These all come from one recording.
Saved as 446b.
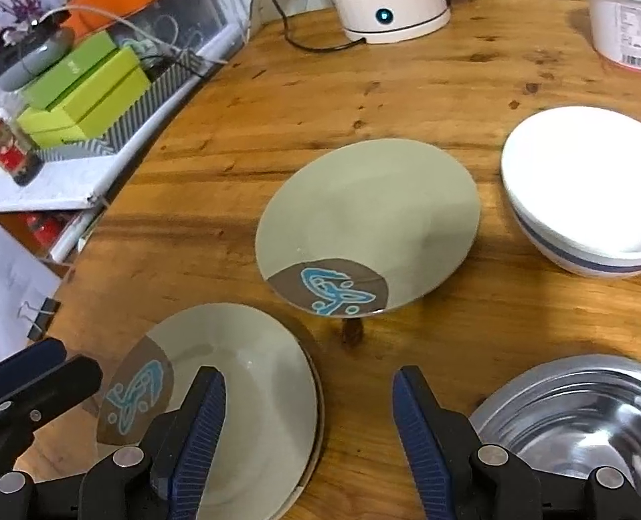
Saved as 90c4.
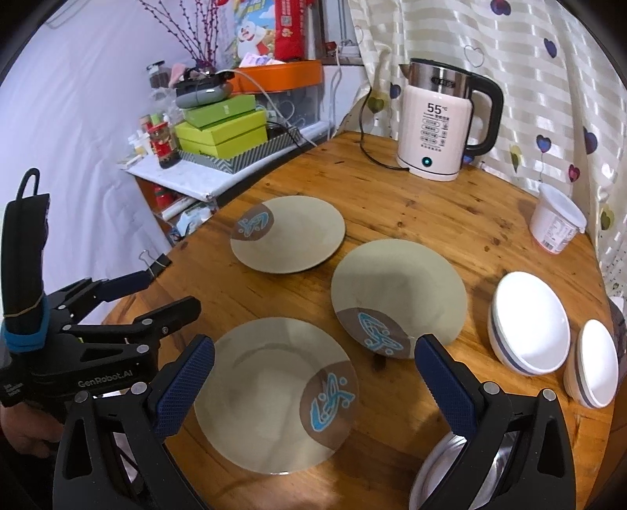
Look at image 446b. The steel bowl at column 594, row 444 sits 5.7 inches from the camera.
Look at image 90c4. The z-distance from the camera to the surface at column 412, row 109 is 13.6 inches.
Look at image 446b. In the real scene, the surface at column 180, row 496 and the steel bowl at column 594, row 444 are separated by 7.0 inches, point to point.
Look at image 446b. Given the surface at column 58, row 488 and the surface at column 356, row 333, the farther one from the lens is the surface at column 356, row 333.
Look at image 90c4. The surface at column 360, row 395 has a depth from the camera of 7.5 inches.
